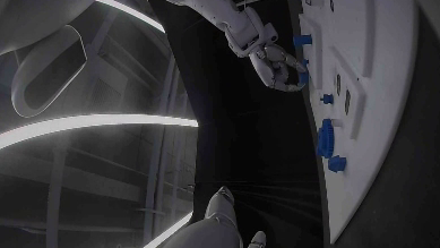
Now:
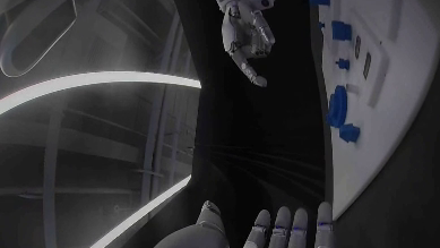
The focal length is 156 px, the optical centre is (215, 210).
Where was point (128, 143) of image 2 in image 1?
[130, 182]
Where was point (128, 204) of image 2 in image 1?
[130, 243]
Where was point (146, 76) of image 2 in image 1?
[146, 118]
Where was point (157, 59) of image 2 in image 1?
[156, 101]
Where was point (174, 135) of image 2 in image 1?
[175, 174]
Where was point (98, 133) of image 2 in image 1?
[101, 172]
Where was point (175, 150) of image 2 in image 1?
[176, 188]
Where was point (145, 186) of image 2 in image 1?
[147, 224]
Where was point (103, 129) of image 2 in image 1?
[105, 169]
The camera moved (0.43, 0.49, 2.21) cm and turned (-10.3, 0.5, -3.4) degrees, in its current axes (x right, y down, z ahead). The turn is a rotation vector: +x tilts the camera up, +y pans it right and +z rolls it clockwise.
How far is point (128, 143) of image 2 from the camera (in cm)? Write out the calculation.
Same point in image 1: (130, 182)
Lens distortion: too large to triangulate
Depth by eye ≈ 203.0 cm
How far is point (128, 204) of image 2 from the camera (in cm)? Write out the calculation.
Same point in image 1: (130, 243)
Lens distortion: too large to triangulate
Depth by eye ≈ 216.7 cm
